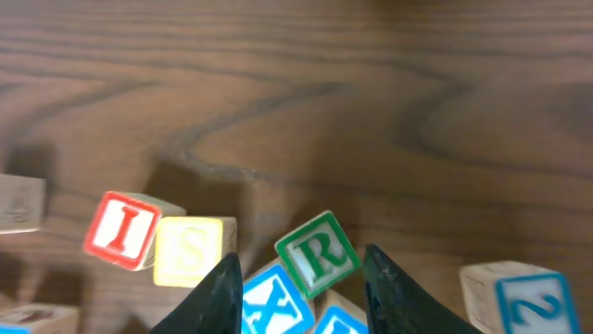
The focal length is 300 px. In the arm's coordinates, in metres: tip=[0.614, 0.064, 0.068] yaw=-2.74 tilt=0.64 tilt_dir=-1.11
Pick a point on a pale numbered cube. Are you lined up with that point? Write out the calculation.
Pale numbered cube: pixel (517, 297)
Where the gripper would land if lowered vertically: (297, 262)
Gap right in the picture: about 0.094 m
Gap up in the picture: about -0.013 m
Picture right, in the arm's axes = (cos(yaw), sin(yaw)) = (cos(-2.74), sin(-2.74)) = (-0.920, -0.391)
Picture up, in the arm's axes = (-sin(yaw), cos(yaw)) = (0.391, -0.920)
Move = gap right * picture right + gap up * picture up = 0.094 * (-0.920, -0.391) + (-0.013) * (0.391, -0.920) = (-0.092, -0.025) m
Target = tip + move = (0.614, 0.064) + (-0.092, -0.025) = (0.522, 0.039) m
Distance to move = sqrt((-0.092)^2 + (-0.025)^2) = 0.095 m
Lined up (within 0.02 m)? 0.095 >= 0.02, so no
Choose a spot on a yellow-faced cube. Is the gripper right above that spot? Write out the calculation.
Yellow-faced cube: pixel (196, 239)
Where the gripper would land if lowered vertically: (297, 262)
Gap right in the picture: about -0.046 m
Gap up in the picture: about 0.009 m
Picture right, in the arm's axes = (cos(yaw), sin(yaw)) = (cos(-2.74), sin(-2.74)) = (-0.920, -0.391)
Picture up, in the arm's axes = (-sin(yaw), cos(yaw)) = (0.391, -0.920)
Move = gap right * picture right + gap up * picture up = -0.046 * (-0.920, -0.391) + 0.009 * (0.391, -0.920) = (0.046, 0.010) m
Target = tip + move = (0.614, 0.064) + (0.046, 0.010) = (0.660, 0.074) m
Distance to move = sqrt(0.046^2 + 0.010^2) = 0.047 m
Lined up (within 0.02 m)? 0.047 >= 0.02, so no
